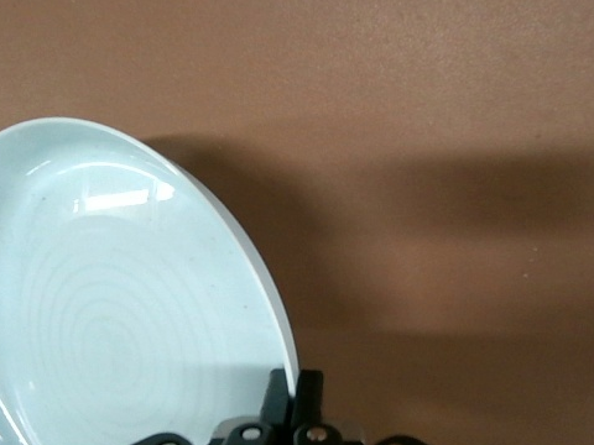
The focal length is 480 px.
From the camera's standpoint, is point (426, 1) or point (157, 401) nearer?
point (426, 1)

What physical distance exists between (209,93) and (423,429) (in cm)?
17.5

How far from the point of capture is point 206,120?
21.3cm

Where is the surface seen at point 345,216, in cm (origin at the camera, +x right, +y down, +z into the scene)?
(2.1, -0.2, 19.9)

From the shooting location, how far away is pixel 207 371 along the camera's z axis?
0.19m

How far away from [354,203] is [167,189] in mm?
73

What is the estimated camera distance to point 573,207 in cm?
16.5

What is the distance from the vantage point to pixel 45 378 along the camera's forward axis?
0.22 meters

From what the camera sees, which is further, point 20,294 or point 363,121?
point 20,294

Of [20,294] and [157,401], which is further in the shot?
[20,294]

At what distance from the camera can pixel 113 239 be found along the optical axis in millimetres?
197

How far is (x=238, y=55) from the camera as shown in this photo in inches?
7.88

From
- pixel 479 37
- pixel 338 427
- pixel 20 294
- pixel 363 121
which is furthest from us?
pixel 20 294

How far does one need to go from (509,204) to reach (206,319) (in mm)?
122

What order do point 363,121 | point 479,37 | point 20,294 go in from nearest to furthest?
point 479,37
point 363,121
point 20,294

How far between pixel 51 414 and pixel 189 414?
77mm

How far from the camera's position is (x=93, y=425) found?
21.5 centimetres

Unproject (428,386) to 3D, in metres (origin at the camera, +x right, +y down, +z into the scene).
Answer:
(0.057, 0.071, 0.203)

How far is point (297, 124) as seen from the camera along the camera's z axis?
0.20m

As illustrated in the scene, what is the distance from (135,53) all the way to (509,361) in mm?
208

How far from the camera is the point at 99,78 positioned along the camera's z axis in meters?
0.23

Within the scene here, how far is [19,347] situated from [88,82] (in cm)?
12.7

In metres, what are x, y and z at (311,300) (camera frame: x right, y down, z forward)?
(0.007, 0.035, 0.214)
